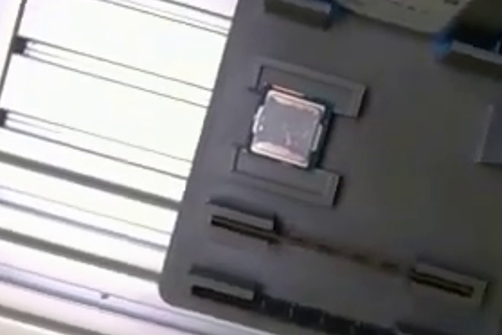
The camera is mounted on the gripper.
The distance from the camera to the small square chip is 35.7 cm.
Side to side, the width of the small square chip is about 3.6 cm.
